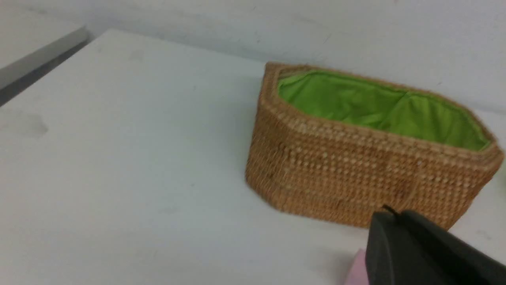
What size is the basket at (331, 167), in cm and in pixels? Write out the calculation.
Physical size: about 24.6 cm
Opposite edges: (254, 129), (491, 178)
Size in pixels = sqrt((491 - 254)^2 + (178 - 129)^2) = 242 px
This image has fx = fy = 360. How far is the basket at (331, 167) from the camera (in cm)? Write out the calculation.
Depth = focal length * physical size / size in pixels = 360 * 24.6 / 242 = 36.6 cm
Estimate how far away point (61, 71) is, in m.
0.56
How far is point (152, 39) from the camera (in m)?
0.74
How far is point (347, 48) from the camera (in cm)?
75.1
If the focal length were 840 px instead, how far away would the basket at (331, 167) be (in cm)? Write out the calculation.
Depth = focal length * physical size / size in pixels = 840 * 24.6 / 242 = 85.4 cm
